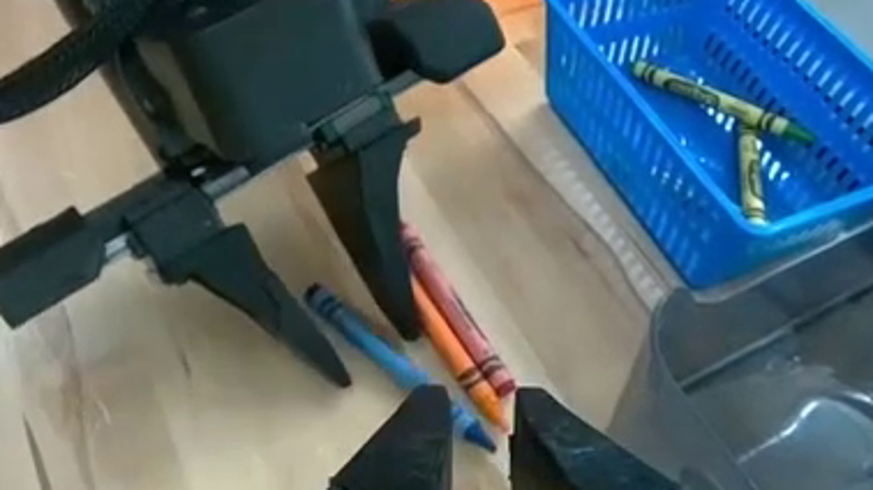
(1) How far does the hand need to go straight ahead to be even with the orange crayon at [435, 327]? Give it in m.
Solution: Still 0.163m.
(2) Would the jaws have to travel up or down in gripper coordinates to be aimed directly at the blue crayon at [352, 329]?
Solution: It's down.
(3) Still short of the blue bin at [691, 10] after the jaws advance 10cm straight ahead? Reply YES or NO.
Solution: YES.
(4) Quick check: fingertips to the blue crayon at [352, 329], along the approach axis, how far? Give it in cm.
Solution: 16.3cm in the pointing direction.
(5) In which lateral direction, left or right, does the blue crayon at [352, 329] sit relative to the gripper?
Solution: The blue crayon at [352, 329]? left.
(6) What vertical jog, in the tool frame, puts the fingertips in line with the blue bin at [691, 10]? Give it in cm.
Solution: Go 6.0cm up.
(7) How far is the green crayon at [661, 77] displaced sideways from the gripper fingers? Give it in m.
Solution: 0.105m to the right, approximately.
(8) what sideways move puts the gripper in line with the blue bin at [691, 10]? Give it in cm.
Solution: I'd say 12.1cm to the right.
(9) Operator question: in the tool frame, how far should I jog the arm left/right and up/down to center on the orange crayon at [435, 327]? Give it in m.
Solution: You'd move 0.006m to the left and 0.052m down.
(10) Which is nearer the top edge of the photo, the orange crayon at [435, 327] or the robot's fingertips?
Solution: The orange crayon at [435, 327] is closer to the top edge than the robot's fingertips.
